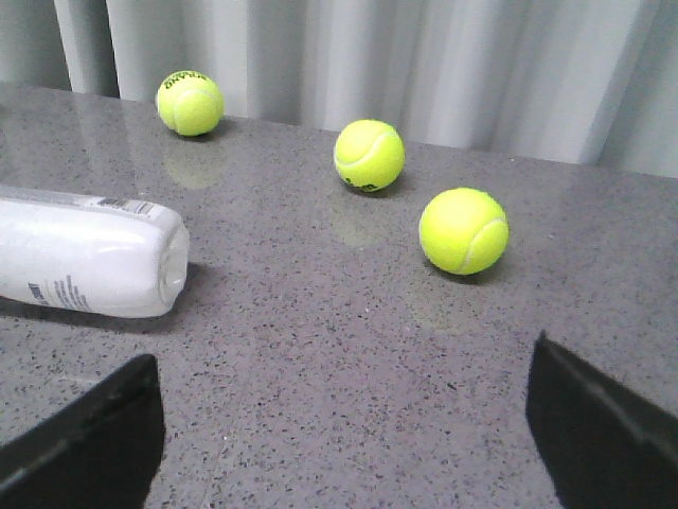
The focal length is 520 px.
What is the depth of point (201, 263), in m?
0.398
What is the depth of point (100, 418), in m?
0.087
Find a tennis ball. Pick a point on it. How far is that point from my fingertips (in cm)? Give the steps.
Where the fingertips would meet: pixel (349, 385), depth ≈ 11.7 cm
Tennis ball: pixel (462, 223), depth ≈ 38.2 cm
Forward = object depth - fingertip depth = 38.2 - 11.7 = 26.5 cm
Right of the fingertips ≈ 9.0 cm
Down from the fingertips ≈ -4.6 cm
Total distance = √(forward² + right² + down²) = √(26.5² + 9.0² + (-4.6)²) = 28.4 cm
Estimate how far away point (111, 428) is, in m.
0.090
